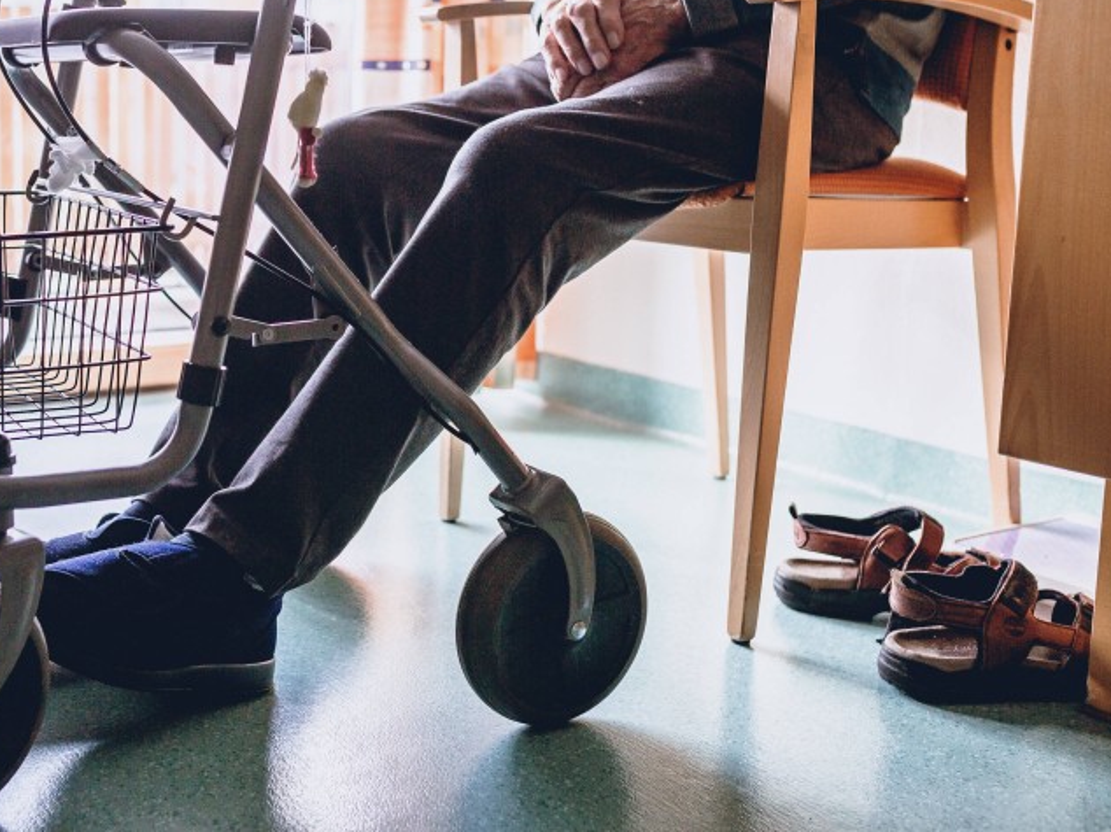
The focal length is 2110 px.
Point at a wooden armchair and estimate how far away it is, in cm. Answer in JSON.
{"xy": [845, 219], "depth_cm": 235.6}
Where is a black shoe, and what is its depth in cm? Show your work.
Location: (162, 619)
Endpoints: (41, 599), (275, 636)
Apparent span = sqrt((275 - 41)^2 + (636 - 599)^2) = 237 px
Real span ≈ 21.8 cm
Distance = focal length * real span / apparent span = 2110 * 21.8 / 237 = 194.1 cm
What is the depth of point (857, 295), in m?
2.940
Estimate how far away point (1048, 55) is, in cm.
201.7
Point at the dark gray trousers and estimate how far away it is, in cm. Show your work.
Location: (461, 268)
Endpoints: (167, 515), (761, 32)
Apparent span = sqrt((761 - 167)^2 + (515 - 32)^2) = 766 px
Real span ≈ 75.1 cm
Distance = focal length * real span / apparent span = 2110 * 75.1 / 766 = 206.9 cm
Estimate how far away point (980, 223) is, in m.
2.494
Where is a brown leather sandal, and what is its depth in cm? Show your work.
Location: (985, 636)
Endpoints: (891, 631), (1090, 643)
Apparent span = sqrt((1090 - 891)^2 + (643 - 631)^2) = 199 px
Real span ≈ 20.1 cm
Distance = focal length * real span / apparent span = 2110 * 20.1 / 199 = 213.1 cm
